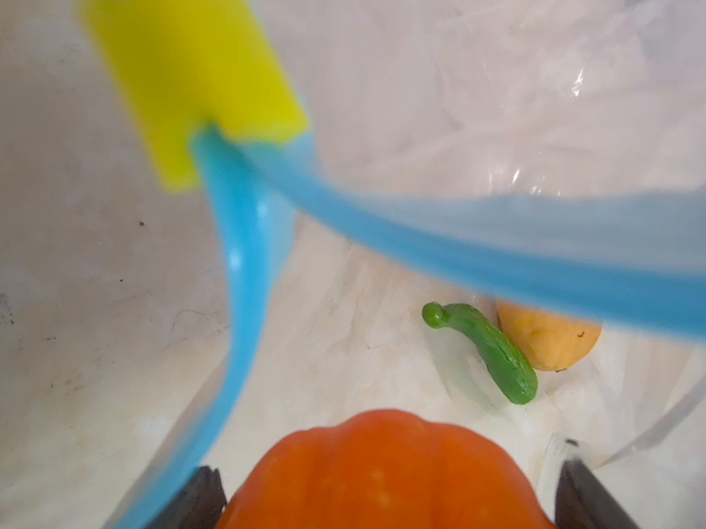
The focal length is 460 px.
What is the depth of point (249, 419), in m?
0.212
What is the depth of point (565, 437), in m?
0.312
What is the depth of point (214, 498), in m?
0.092
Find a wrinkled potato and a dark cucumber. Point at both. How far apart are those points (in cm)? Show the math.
Wrinkled potato: at (552, 338), depth ≈ 25.5 cm
Dark cucumber: at (457, 316), depth ≈ 25.3 cm
Gap across the image ≈ 5.5 cm
Depth gap = 25.5 - 25.3 = 0.2 cm
Distance = √(gap across the image² + depth gap²) = √(5.5² + 0.2²) = 5.5 cm
